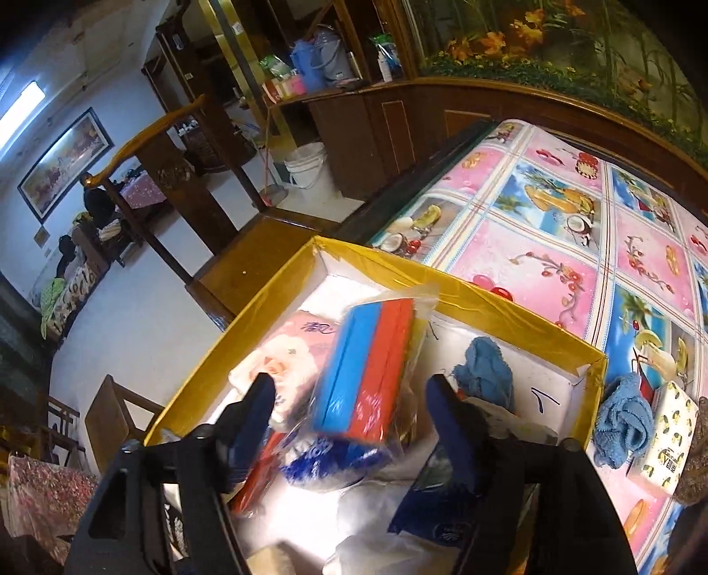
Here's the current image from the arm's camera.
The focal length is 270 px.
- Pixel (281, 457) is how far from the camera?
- 137 millimeters
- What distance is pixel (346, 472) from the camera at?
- 119 millimeters
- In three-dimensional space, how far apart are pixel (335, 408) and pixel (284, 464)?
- 50 millimeters
